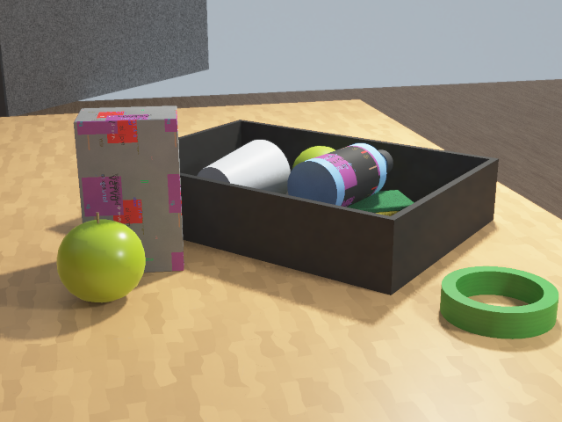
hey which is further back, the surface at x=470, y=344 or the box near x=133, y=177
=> box near x=133, y=177
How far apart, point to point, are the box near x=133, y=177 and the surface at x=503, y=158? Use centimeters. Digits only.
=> 324
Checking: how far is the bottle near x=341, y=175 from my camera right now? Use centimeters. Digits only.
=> 83
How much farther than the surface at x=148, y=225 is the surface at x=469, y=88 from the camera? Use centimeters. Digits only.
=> 474
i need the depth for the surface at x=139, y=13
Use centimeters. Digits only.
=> 555
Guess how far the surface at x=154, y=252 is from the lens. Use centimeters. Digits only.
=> 81
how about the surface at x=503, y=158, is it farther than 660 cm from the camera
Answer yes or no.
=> no
